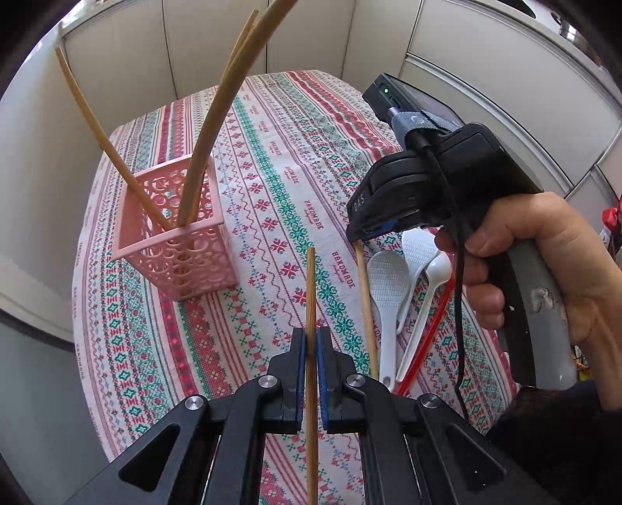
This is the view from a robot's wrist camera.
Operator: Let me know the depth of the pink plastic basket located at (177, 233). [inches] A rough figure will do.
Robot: 5 inches.
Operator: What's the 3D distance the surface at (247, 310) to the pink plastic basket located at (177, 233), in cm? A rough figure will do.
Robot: 11 centimetres.
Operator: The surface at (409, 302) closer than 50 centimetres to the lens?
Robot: Yes.
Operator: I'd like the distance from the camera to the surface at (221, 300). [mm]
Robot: 209 millimetres.
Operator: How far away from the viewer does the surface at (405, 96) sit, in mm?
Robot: 110 millimetres.
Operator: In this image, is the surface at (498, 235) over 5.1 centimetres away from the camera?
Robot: Yes.
